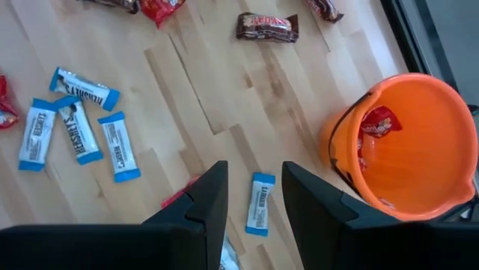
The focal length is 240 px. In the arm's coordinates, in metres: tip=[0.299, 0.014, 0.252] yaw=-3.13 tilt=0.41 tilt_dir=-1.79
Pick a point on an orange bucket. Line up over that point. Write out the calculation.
Orange bucket: at (441, 150)
Where the gripper would land: (228, 151)
Gap right in the image ≈ 0.273 m
Gap up in the image ≈ 0.006 m
Image right, in the arm's axes = (cos(yaw), sin(yaw)) = (cos(-3.13), sin(-3.13)) = (-1.000, -0.012)
Image up, in the arm's axes = (-sin(yaw), cos(yaw)) = (0.012, -1.000)
Move = gap right × image right + gap up × image up = 0.273 × (-1.000, -0.012) + 0.006 × (0.012, -1.000) = (-0.273, -0.009) m
Goal = tip + move = (0.299, 0.014) + (-0.273, -0.009) = (0.026, 0.005) m
Length of the move = √((-0.273)² + (-0.009)²) = 0.273 m
Lined up before the move (within 0.02 m)? 0.273 ≥ 0.02, so no
